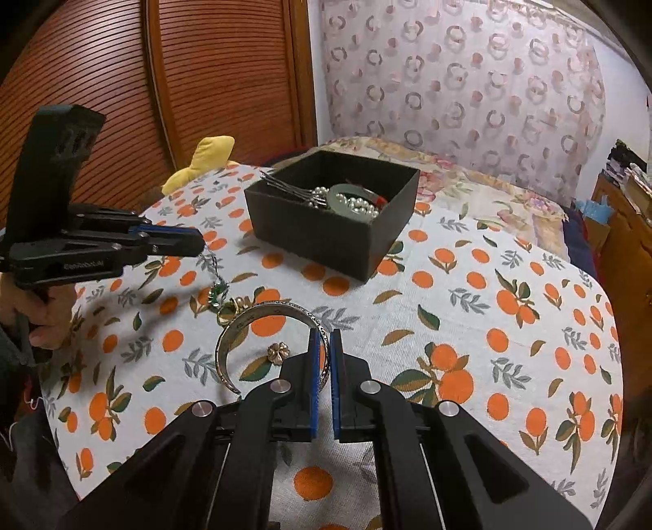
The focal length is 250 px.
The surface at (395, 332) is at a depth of 16.9 centimeters.
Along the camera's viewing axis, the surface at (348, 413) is 7.0 centimeters out.
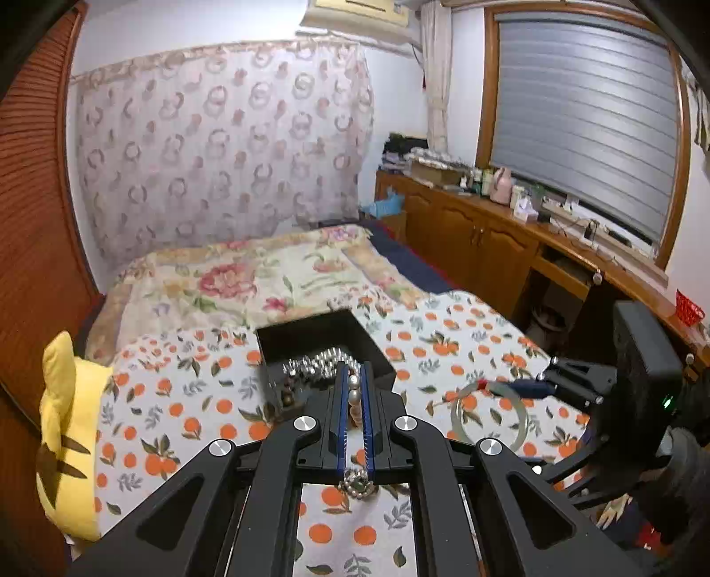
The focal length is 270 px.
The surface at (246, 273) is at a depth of 108.6 centimeters.
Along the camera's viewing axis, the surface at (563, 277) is 103.1 centimeters out.
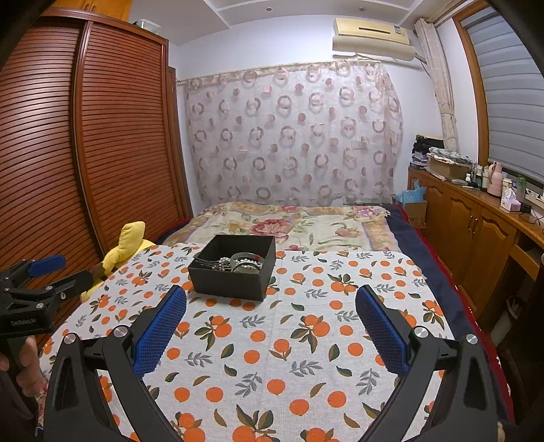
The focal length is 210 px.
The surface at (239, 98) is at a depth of 186.8 centimeters.
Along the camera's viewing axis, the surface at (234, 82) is 179.8 centimeters out.
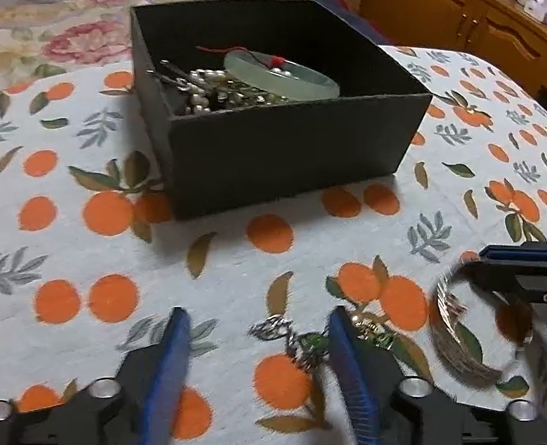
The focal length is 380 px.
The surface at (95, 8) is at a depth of 95.3 centimeters.
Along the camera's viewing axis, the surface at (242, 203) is 17.2 centimeters out.
